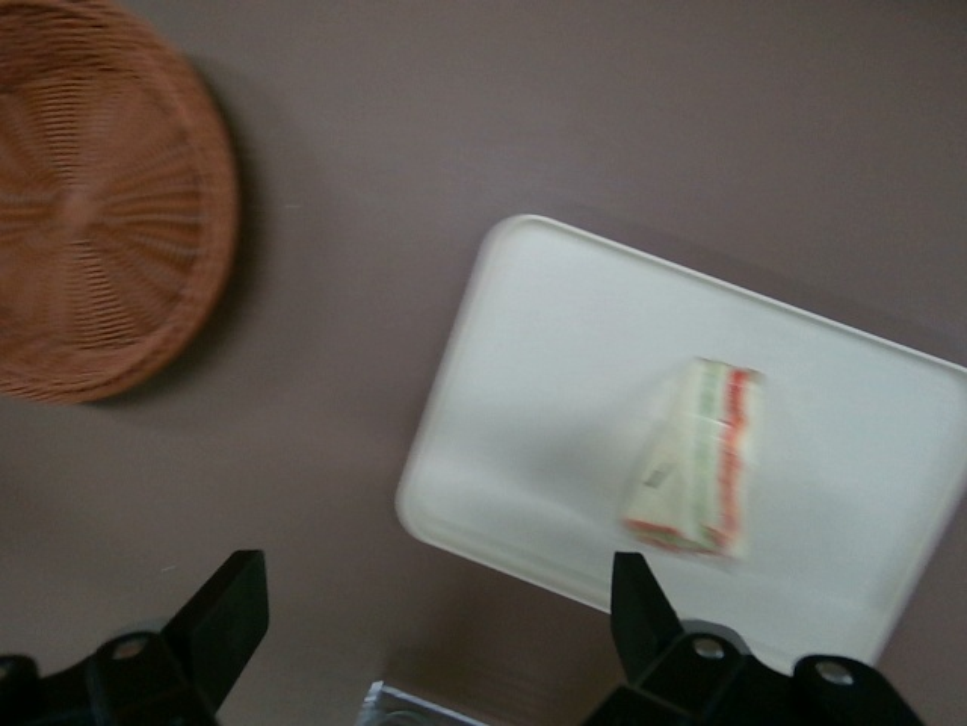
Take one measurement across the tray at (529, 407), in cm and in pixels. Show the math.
Real size ≈ 38.1 cm
Edge pixels: (440, 366), (935, 544)
Size in pixels = √((935 − 440)² + (544 − 366)²) = 526 px
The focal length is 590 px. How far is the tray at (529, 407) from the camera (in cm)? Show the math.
Distance = focal length × real size ÷ size in pixels = 590 × 38.1 ÷ 526 = 42.7 cm
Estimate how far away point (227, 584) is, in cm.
12.7
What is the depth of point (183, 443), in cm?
48.4
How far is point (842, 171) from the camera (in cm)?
40.1
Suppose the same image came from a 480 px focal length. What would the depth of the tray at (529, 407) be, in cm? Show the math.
Distance = focal length × real size ÷ size in pixels = 480 × 38.1 ÷ 526 = 34.8 cm
